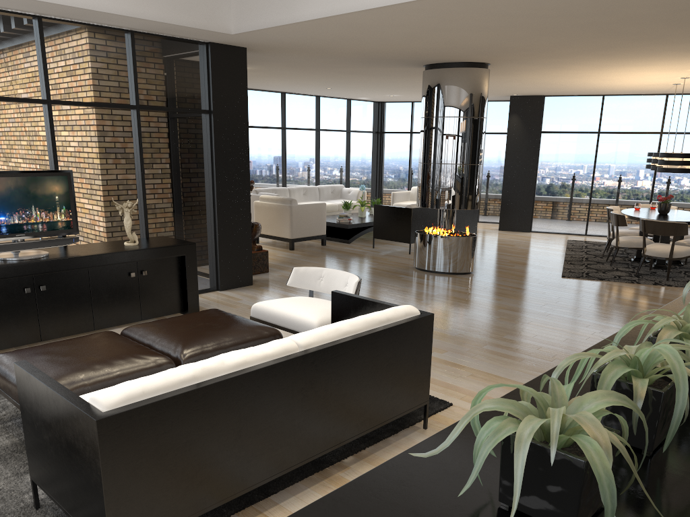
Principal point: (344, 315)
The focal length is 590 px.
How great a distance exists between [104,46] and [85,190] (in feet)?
4.51

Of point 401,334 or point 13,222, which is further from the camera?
point 13,222

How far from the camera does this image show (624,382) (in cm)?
126

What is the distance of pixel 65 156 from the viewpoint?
5603 millimetres

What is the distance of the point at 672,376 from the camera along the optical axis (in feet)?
4.03

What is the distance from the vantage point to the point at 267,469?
9.03ft

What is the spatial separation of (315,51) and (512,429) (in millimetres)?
6734

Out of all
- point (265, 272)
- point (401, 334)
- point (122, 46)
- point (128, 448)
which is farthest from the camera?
point (265, 272)

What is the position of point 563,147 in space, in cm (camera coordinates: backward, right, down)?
(-1202, 442, -340)

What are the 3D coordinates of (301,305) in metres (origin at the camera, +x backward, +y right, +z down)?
(-4.74, -0.35, -0.08)

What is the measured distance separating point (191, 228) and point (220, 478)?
4676 mm

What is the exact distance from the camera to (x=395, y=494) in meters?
1.10

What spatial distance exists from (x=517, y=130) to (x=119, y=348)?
418 inches

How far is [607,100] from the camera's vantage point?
11.5m

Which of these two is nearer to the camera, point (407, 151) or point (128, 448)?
point (128, 448)

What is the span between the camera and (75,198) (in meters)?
5.27

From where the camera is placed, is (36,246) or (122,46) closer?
(36,246)

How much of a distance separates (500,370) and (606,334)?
5.33 ft

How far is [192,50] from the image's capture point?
20.7 feet

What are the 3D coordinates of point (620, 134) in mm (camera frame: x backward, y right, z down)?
(-11586, 5361, -3519)

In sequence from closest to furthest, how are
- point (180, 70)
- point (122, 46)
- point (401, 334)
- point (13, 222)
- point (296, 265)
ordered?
point (401, 334) < point (13, 222) < point (122, 46) < point (180, 70) < point (296, 265)

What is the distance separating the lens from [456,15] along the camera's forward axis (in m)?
4.89

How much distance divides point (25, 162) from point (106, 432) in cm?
423
